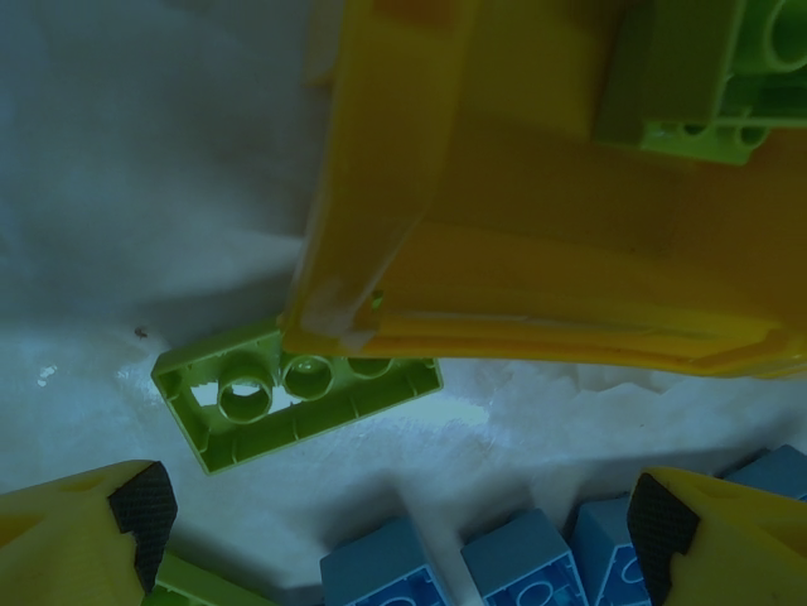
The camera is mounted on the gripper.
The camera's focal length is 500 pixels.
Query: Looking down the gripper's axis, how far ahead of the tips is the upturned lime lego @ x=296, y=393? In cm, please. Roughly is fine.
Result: Measured along the approach axis, the fingertips are short of the upturned lime lego @ x=296, y=393 by 3 centimeters.
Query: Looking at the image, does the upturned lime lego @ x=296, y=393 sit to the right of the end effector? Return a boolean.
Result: false
